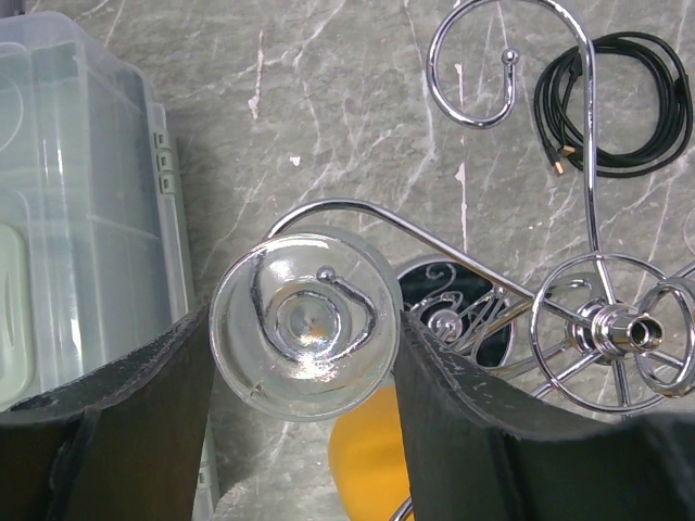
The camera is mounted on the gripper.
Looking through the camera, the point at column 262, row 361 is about 134 mm away.
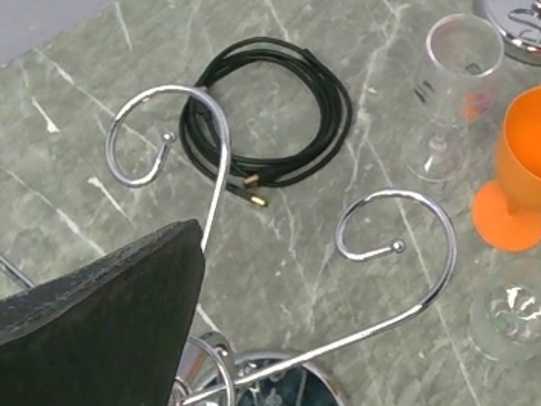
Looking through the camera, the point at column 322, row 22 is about 702 mm away.
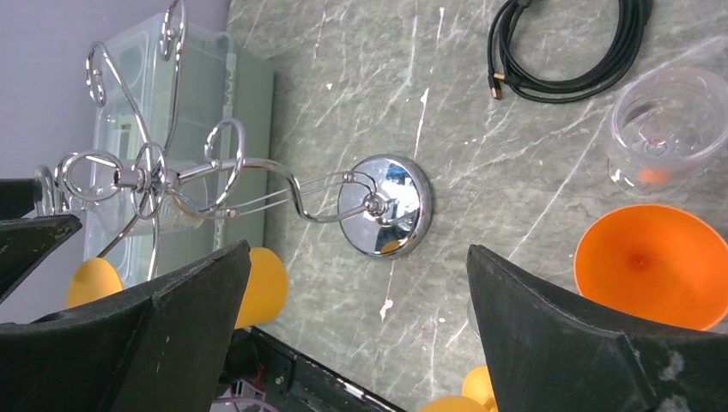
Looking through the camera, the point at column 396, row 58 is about 542 mm away.
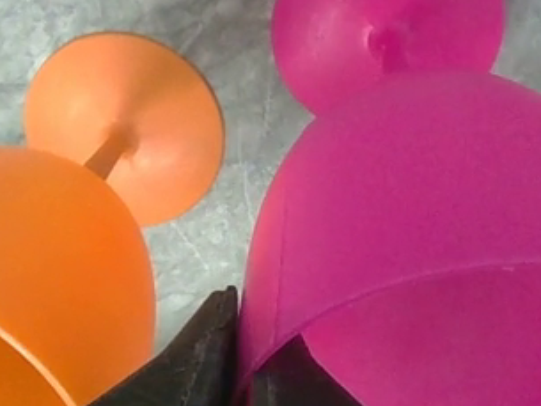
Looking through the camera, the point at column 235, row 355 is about 120 mm away.
